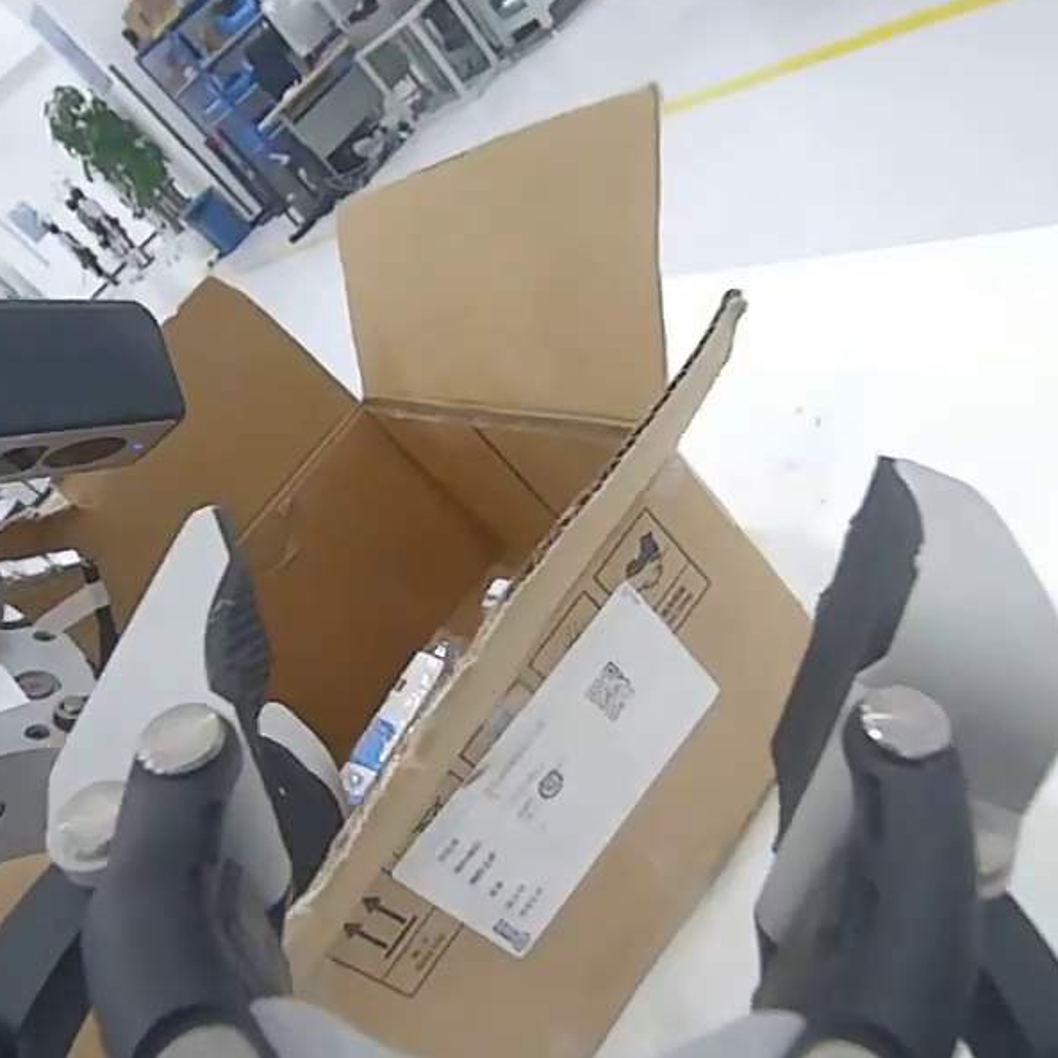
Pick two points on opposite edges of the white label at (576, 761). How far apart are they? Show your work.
Real size ≈ 12.9 cm
Edges: (455, 918), (675, 635)
Size in pixels = √((675 − 455)² + (918 − 635)²) = 358 px
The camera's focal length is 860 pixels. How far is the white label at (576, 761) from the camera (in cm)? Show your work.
Depth = focal length × real size ÷ size in pixels = 860 × 12.9 ÷ 358 = 31.0 cm
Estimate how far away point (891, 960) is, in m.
0.07
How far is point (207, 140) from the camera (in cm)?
557.3
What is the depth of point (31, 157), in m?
6.39
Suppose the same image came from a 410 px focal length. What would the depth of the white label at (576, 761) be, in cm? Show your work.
Depth = focal length × real size ÷ size in pixels = 410 × 12.9 ÷ 358 = 14.8 cm
